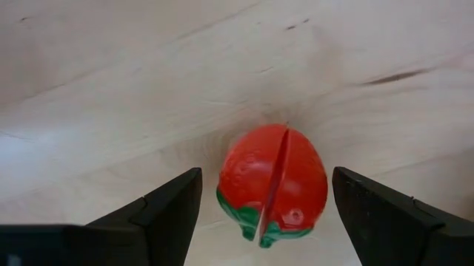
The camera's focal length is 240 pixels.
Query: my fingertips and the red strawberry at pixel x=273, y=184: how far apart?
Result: 2.2 centimetres
